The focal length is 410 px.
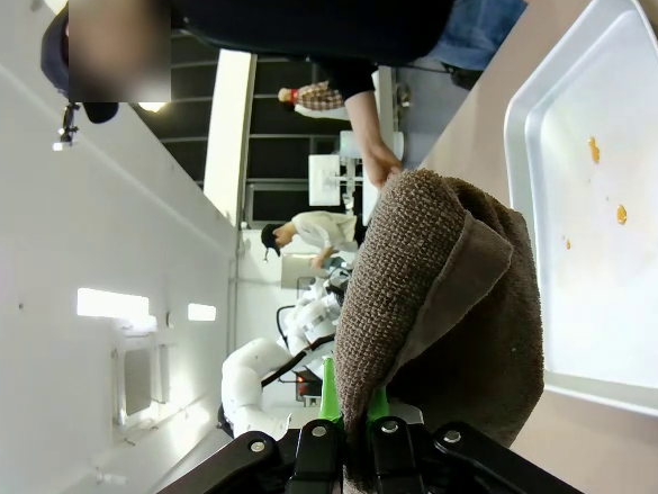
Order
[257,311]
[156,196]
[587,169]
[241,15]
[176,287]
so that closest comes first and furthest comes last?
[587,169]
[241,15]
[156,196]
[176,287]
[257,311]

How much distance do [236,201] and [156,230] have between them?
220.9cm

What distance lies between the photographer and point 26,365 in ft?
5.32

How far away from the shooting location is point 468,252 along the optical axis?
109mm

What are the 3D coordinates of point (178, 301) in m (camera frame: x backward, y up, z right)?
(-3.825, -0.520, -1.474)

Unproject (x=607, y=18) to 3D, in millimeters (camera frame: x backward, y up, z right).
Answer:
(-277, 216, 257)

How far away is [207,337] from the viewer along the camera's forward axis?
4.58 m

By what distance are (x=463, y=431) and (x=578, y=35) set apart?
15.97 inches

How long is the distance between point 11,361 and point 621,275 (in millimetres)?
2231

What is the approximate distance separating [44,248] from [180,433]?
2395 millimetres

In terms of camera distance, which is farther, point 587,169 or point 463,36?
point 463,36

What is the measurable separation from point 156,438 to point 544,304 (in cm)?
341.4

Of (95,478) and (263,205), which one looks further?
(263,205)

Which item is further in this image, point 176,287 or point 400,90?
point 400,90

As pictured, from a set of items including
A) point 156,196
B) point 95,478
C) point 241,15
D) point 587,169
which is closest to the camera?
point 587,169

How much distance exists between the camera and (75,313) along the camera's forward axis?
214.5 cm

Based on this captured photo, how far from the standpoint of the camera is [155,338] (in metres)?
3.25

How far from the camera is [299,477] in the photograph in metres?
0.09

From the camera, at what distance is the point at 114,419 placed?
2.40 meters

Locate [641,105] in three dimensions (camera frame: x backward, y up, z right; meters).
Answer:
(-0.263, 0.123, 0.265)

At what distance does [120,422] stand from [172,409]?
3.145 ft

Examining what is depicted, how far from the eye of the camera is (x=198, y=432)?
12.936 ft

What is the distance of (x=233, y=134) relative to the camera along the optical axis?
18.597 feet
